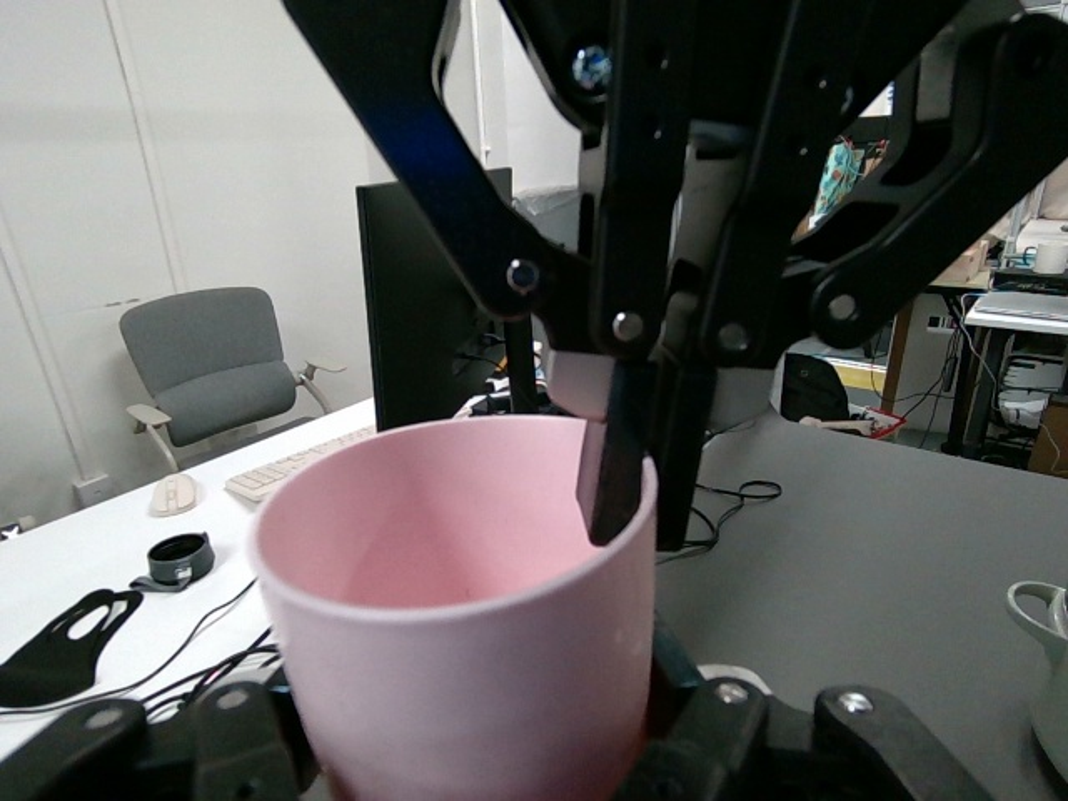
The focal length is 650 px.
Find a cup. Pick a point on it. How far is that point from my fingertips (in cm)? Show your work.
Where the fingertips would meet: pixel (499, 651), depth ≈ 16.4 cm
Cup: pixel (464, 643), depth ≈ 8.3 cm
Forward = object depth - fingertip depth = 8.3 - 16.4 = -8.1 cm
Right of the fingertips ≈ 0.1 cm
Down from the fingertips ≈ -3.2 cm
Total distance = √(forward² + right² + down²) = √((-8.1)² + 0.1² + (-3.2)²) = 8.7 cm
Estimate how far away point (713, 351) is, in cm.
11.7
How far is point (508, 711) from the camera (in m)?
0.088
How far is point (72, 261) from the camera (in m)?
1.819
